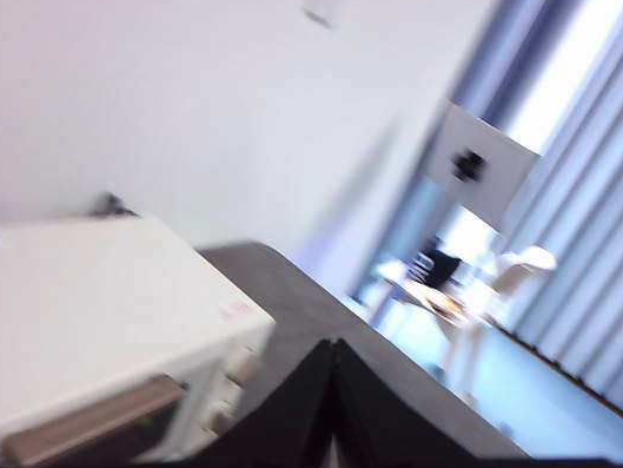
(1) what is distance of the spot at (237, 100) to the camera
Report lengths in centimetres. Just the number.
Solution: 91.9
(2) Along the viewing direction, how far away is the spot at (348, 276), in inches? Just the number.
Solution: 71.2
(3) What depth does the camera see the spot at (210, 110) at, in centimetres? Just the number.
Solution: 88.2
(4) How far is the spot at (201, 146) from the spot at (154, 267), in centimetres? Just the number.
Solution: 40.0
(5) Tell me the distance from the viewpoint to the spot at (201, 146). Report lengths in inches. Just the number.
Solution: 36.0
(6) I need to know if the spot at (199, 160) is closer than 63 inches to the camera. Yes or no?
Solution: yes
